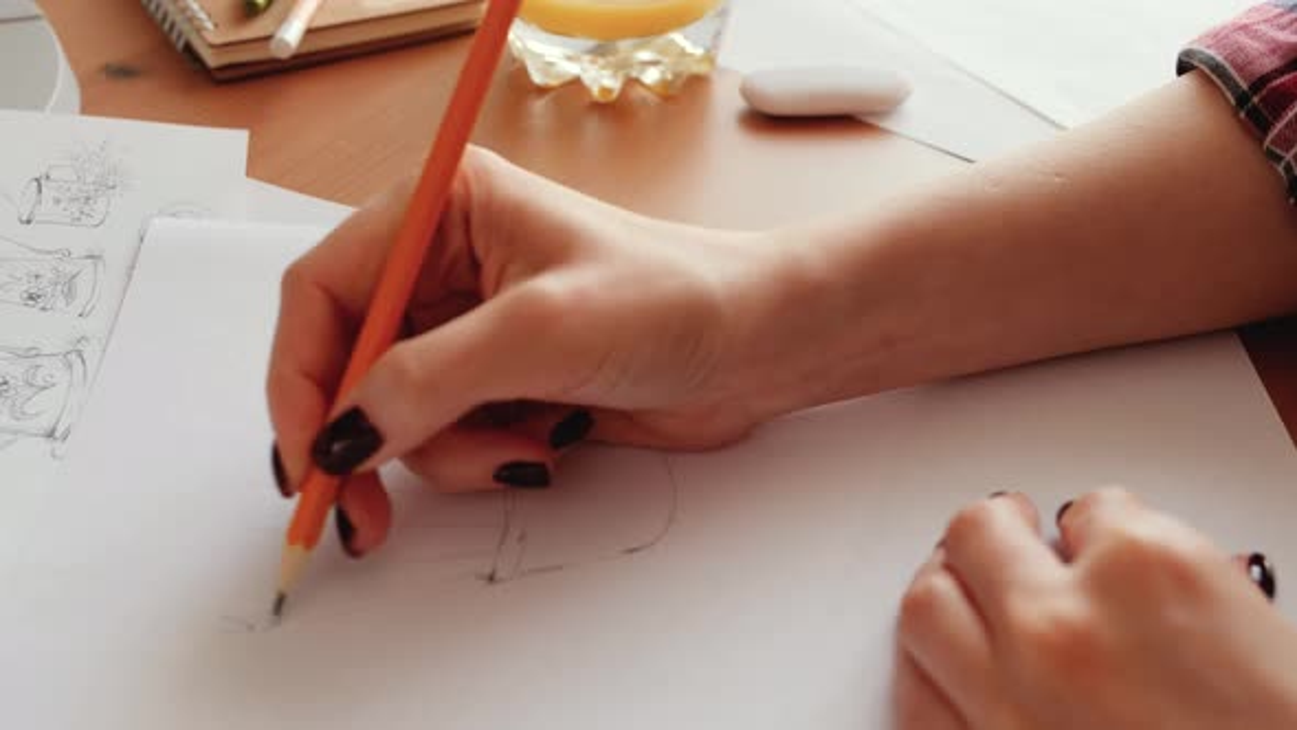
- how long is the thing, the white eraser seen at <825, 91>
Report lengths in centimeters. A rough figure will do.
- 6 cm end to end.
